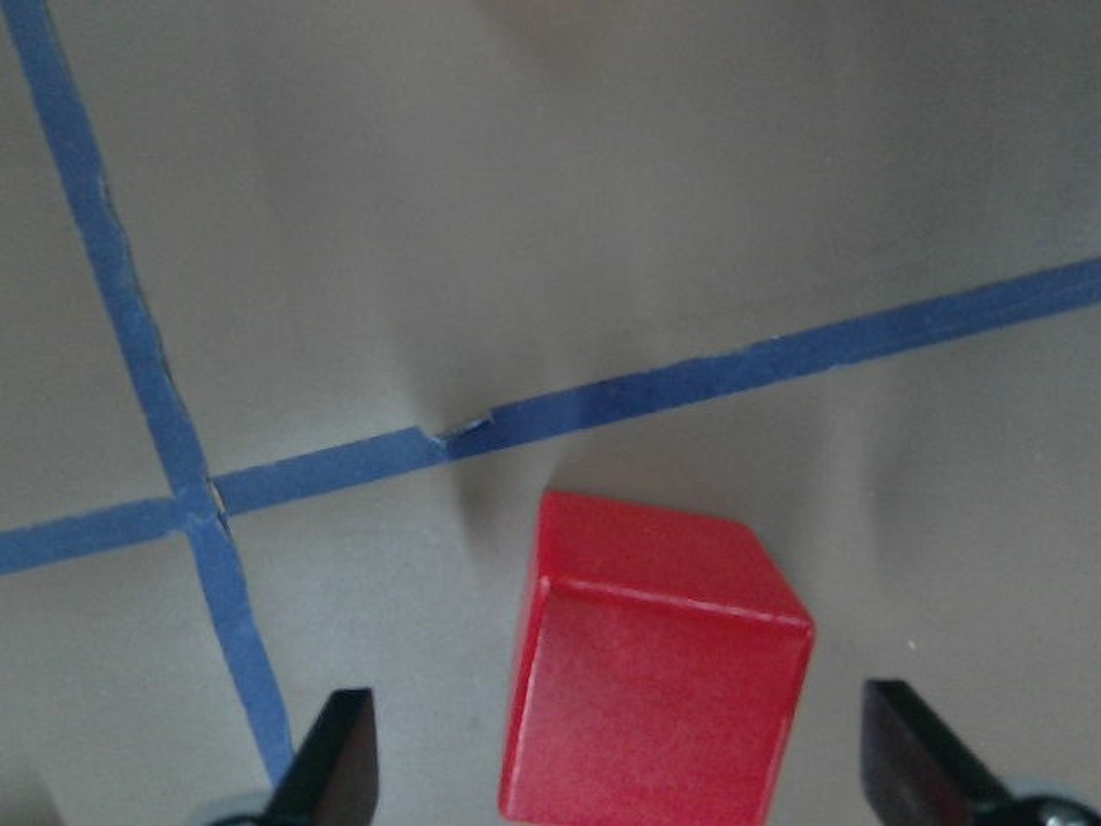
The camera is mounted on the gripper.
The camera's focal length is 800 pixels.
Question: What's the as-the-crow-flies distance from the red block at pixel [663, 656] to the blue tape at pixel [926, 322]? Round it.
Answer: 0.09 m

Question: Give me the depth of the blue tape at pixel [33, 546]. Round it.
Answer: 0.19 m

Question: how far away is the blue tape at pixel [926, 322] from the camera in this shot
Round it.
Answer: 0.17 m

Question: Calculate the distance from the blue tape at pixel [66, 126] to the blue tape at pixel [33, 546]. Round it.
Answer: 0.10 m

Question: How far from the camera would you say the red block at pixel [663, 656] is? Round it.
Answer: 0.14 m

